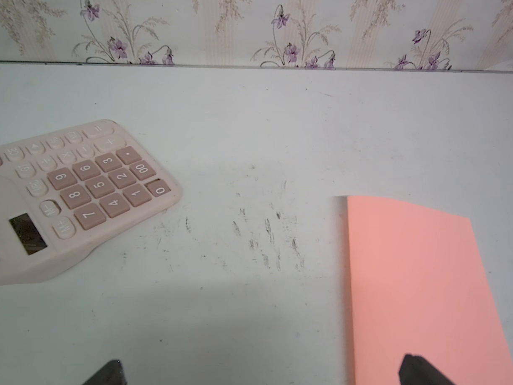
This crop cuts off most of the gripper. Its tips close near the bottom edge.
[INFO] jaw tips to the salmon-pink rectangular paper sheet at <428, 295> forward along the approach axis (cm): 9.4
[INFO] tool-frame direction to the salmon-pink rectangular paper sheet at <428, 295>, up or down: down
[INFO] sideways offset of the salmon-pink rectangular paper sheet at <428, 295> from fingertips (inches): 4.6 right
